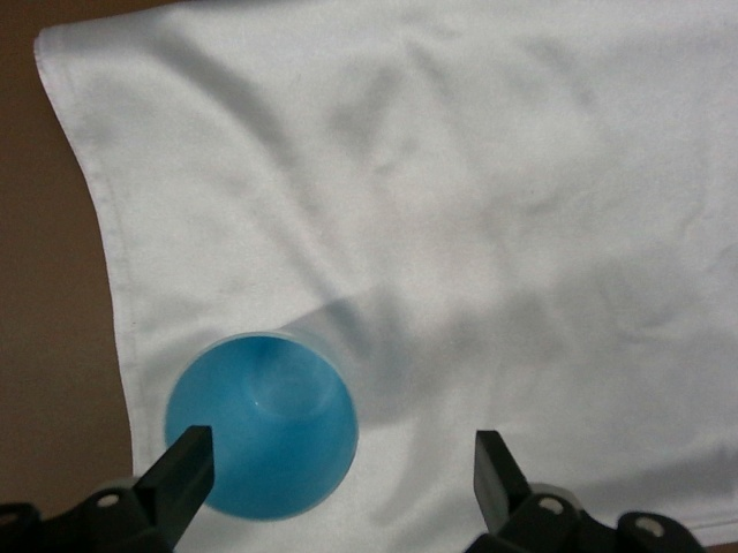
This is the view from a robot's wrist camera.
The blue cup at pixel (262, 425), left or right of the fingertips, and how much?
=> Left by 5.1 centimeters.
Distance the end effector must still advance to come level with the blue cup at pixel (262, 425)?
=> 8.0 centimeters.
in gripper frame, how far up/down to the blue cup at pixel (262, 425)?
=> Down by 2.5 centimeters.
